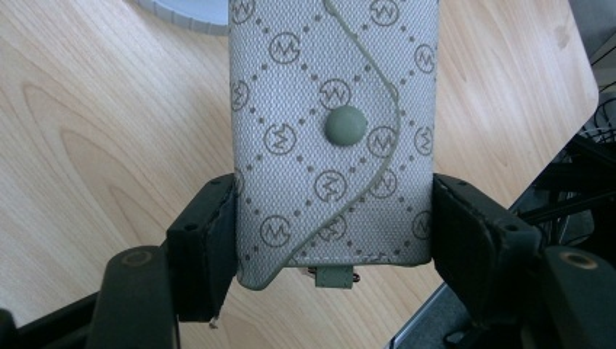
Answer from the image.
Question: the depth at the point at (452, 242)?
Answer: The scene depth at the point at (452, 242) is 8.0 centimeters.

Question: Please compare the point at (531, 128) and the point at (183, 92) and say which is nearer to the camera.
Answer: Between the point at (531, 128) and the point at (183, 92), the one that comes first in depth is the point at (183, 92).

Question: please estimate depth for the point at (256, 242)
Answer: The distance between the lens and the point at (256, 242) is 8.3 centimeters.

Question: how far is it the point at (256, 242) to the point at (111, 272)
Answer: The real-world distance between the point at (256, 242) and the point at (111, 272) is approximately 3.3 centimeters.

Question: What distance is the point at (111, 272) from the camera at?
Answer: In camera coordinates, the point at (111, 272) has a depth of 6.0 centimeters.

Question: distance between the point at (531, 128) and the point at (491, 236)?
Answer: The point at (531, 128) and the point at (491, 236) are 32.7 centimeters apart.

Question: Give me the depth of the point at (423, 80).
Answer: From the lens, the point at (423, 80) is about 8.1 centimeters away.

